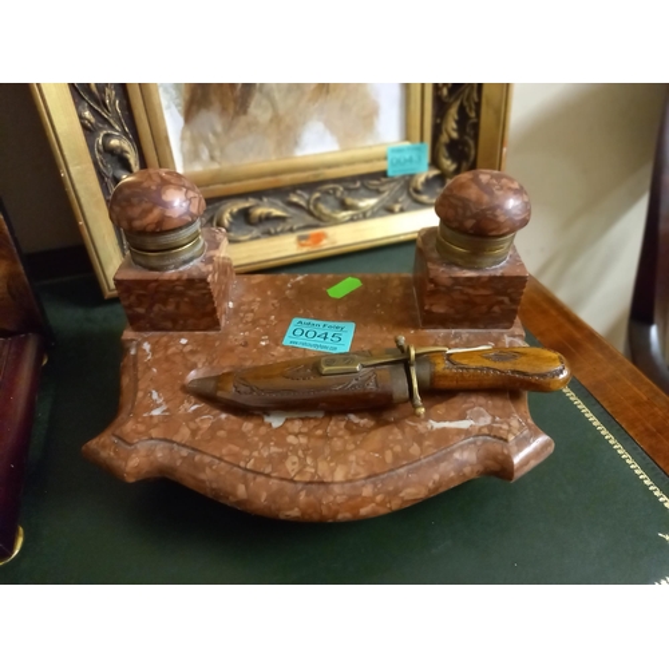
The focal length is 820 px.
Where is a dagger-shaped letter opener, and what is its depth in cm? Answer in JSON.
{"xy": [381, 376], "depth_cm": 47.7}
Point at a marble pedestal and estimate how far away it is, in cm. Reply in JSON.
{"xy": [466, 289], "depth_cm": 51.5}
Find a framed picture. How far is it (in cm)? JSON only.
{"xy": [273, 159], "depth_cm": 66.6}
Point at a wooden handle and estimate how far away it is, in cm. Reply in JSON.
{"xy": [499, 369], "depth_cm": 47.9}
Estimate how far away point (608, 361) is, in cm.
60.9
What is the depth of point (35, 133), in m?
0.635
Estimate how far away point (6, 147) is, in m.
0.634
